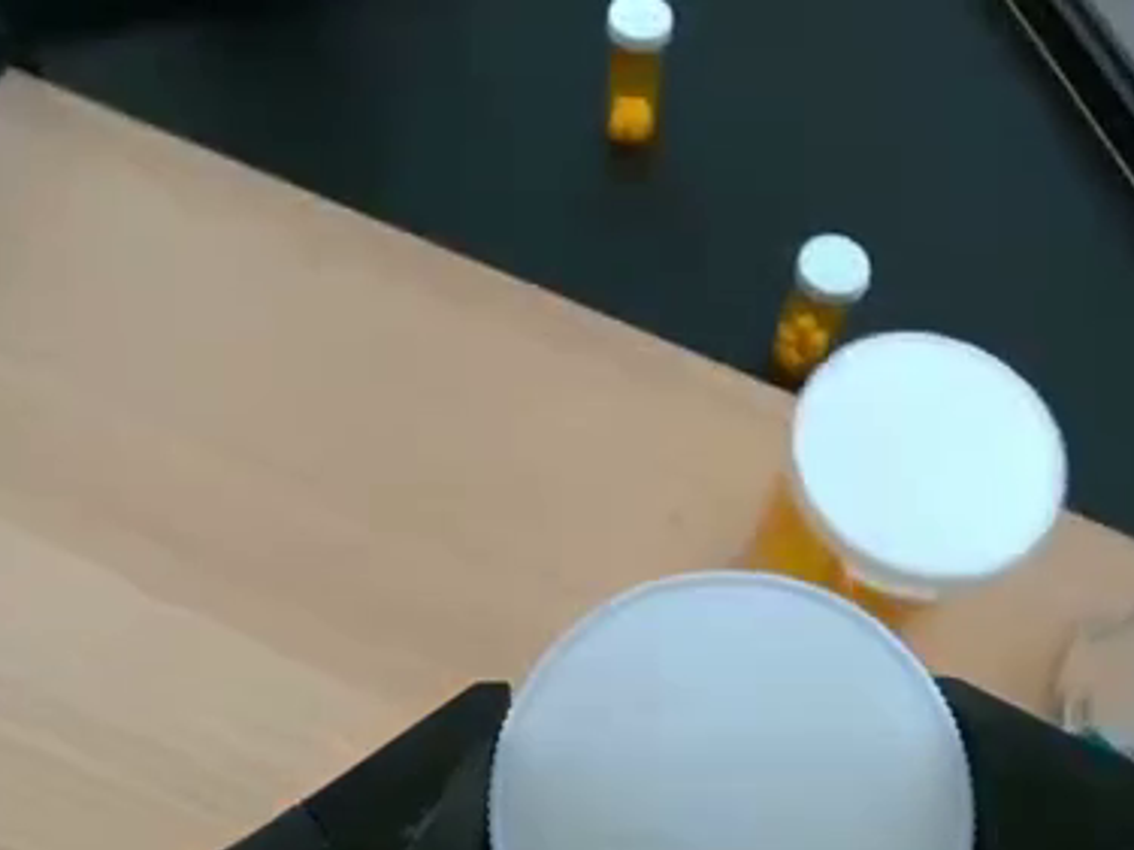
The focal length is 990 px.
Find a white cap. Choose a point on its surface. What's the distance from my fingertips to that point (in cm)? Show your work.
Where the fingertips would meet: pixel (709, 717), depth ≈ 10.9 cm
White cap: pixel (736, 787), depth ≈ 8.9 cm
Ahead = object depth - fingertip depth = 8.9 - 10.9 = -2.0 cm
Right of the fingertips ≈ 0.1 cm
Down from the fingertips ≈ 0.3 cm
Total distance = sqrt(ahead^2 + right^2 + down^2) = sqrt((-2.0)^2 + 0.1^2 + 0.3^2) = 2.0 cm
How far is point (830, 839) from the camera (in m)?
0.088
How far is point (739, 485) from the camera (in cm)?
23.0
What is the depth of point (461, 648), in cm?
21.1
